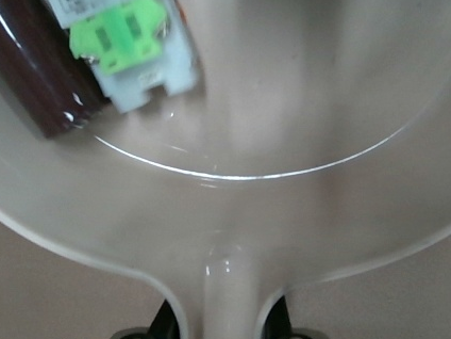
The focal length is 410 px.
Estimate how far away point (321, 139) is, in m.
0.183
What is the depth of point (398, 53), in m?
0.171
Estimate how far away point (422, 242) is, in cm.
13.6
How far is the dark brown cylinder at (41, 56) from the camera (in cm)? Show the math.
Actual span: about 2.8 cm
Opposite edges: (6, 80), (68, 39)
Span in the image = sqrt((68 - 6)^2 + (80 - 39)^2) = 74 px
Depth = focal length * actual span / span in the image = 410 * 2.8 / 74 = 15.5 cm
